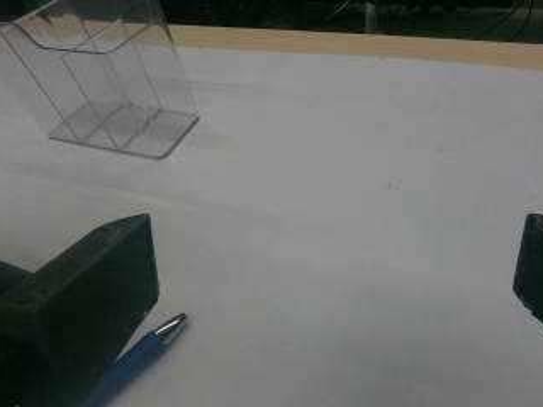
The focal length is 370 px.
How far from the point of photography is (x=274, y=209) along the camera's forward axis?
9.37 inches

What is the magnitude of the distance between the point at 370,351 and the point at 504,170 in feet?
0.500

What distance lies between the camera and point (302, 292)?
196mm

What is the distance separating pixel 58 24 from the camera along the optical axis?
11.13 inches

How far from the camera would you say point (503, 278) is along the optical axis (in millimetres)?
182

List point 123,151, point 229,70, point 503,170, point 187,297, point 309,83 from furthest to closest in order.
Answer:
1. point 229,70
2. point 309,83
3. point 123,151
4. point 503,170
5. point 187,297

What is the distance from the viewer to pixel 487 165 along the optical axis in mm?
235

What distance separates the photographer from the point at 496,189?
0.221m

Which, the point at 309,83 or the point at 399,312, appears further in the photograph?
the point at 309,83

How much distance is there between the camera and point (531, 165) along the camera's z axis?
0.229 m

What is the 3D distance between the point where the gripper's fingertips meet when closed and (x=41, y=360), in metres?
0.077

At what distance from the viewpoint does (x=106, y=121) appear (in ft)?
0.910

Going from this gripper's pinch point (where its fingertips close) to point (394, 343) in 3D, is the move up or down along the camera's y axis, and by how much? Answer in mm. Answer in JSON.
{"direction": "down", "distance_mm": 60}

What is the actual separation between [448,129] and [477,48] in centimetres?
17.6

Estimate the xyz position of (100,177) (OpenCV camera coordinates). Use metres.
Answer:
(-0.127, -0.020, 0.287)

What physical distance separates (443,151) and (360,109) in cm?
7.7

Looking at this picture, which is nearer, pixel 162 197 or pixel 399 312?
pixel 399 312

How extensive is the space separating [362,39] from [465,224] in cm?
29.0

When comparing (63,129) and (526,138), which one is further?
(63,129)

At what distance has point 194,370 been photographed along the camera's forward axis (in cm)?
17.8

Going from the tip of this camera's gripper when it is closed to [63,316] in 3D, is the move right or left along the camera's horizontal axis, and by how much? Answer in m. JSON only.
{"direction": "left", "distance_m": 0.050}

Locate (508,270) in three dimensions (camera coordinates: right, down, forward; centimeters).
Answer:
(12.5, 3.5, 18.5)

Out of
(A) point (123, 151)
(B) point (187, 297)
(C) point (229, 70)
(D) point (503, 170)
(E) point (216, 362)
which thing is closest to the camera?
(E) point (216, 362)

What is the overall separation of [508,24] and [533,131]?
176.2cm

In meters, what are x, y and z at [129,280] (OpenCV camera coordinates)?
(-0.028, 0.016, 0.076)

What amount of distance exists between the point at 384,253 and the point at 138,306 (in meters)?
0.154

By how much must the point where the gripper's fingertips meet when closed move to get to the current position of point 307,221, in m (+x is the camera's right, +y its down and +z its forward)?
(0.005, 0.005, 0.116)
